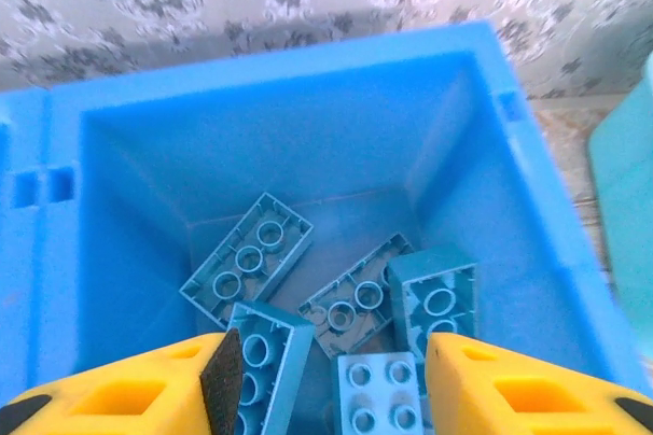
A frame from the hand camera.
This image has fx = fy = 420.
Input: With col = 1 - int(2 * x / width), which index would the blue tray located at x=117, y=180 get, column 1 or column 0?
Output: column 1
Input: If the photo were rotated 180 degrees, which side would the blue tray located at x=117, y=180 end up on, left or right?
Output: right
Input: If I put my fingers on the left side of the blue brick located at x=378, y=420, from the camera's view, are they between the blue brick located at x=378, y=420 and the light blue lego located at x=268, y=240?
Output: yes
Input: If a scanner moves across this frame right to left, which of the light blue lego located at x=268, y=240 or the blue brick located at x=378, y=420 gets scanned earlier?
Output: the blue brick
